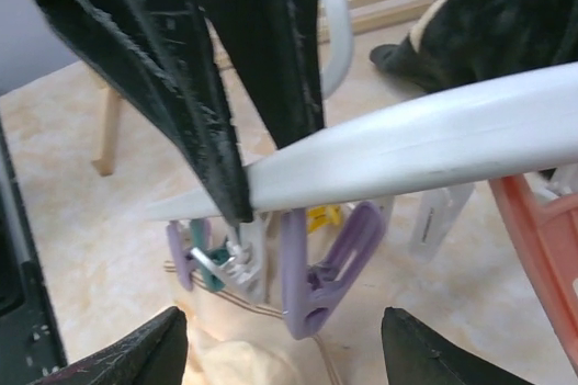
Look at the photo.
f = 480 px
Seen from the camera, which direction should I sweep my arm to get from the white bar @ (x=516, y=112) over to the purple clip @ (x=328, y=265): left or right?
Left
If the white bar @ (x=516, y=112) got shoved away from the purple clip @ (x=328, y=265), would it move to the right from the camera's view?
Yes
Suppose a radar at the camera lens pinged once. Would the echo off the purple clip @ (x=328, y=265) arrive before the echo off the white bar @ (x=516, y=112)?
No
